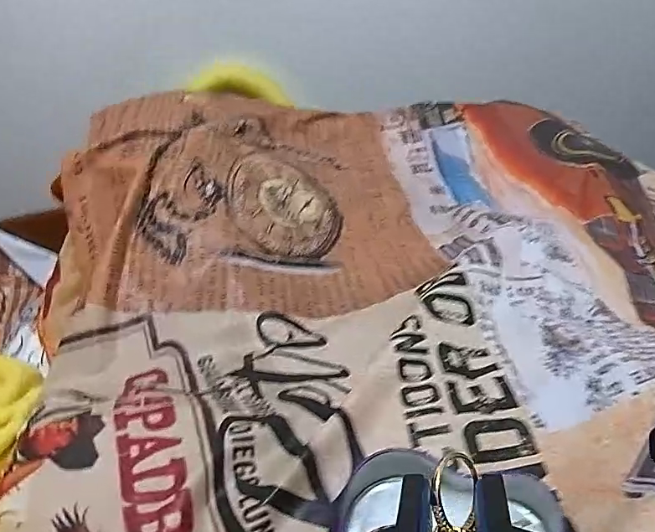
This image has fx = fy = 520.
- Estimate how far from the lens the tin near (372,500) is.
- Approximately 216 millimetres
- Work out how far point (308,321) is from the camera's viewpoint.
- Approximately 447 millimetres
- At what distance from the camera does point (456,183) appear?
- Approximately 649 millimetres
- distance the tin near (372,500) and point (319,68)
- Approximately 1234 millimetres
- What's farther from the viewpoint: point (33,441) or point (362,95)?
- Point (362,95)
